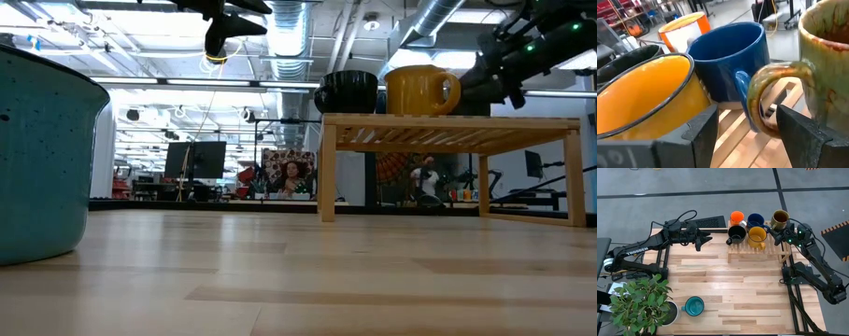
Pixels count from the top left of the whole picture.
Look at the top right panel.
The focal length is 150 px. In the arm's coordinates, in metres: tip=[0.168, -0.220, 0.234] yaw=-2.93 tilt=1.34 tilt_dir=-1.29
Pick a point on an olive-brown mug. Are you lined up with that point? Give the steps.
Olive-brown mug: at (844, 65)
Spot straight below the gripper: (750, 110)
Error right in the image ≈ 0.052 m
Error up in the image ≈ -0.013 m (as if seen from straight overhead; perspective puts the point's pixel above the landing spot)
Image right, in the arm's axes = (cos(yaw), sin(yaw)) = (cos(-2.93), sin(-2.93)) = (-0.978, -0.210)
Image up, in the arm's axes = (-sin(yaw), cos(yaw)) = (0.210, -0.978)
Move = error right × image right + error up × image up = 0.052 × (-0.978, -0.210) + (-0.013) × (0.210, -0.978) = (-0.054, 0.002) m
Target = tip + move = (0.168, -0.220) + (-0.054, 0.002) = (0.114, -0.218) m
Length of the move = √((-0.054)² + 0.002²) = 0.054 m
Lined up (within 0.02 m)? 0.054 ≥ 0.02, so no
